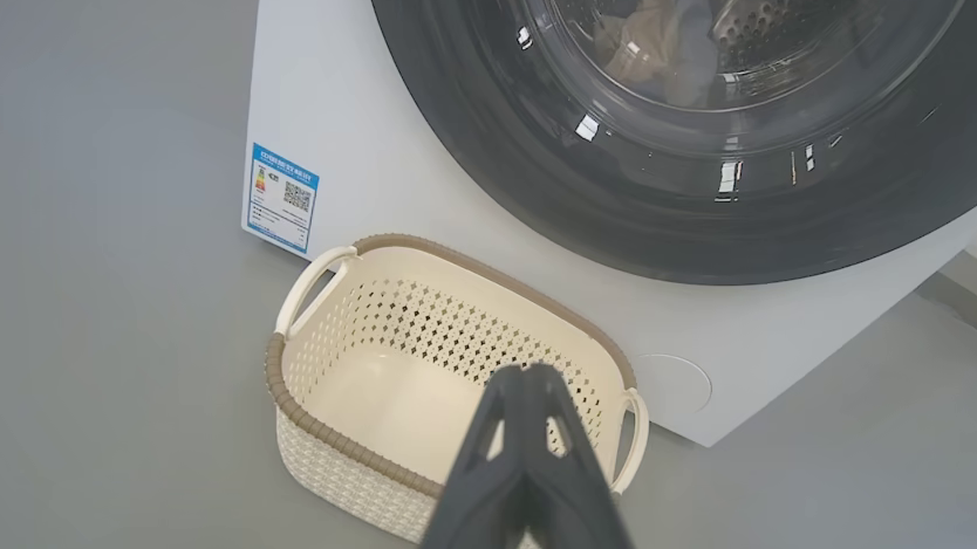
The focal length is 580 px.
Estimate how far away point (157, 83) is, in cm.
67.3
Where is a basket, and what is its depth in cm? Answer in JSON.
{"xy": [419, 318], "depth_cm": 56.4}
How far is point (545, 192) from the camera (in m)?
0.44
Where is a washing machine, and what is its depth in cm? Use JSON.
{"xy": [575, 53], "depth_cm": 43.3}
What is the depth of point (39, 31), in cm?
64.0
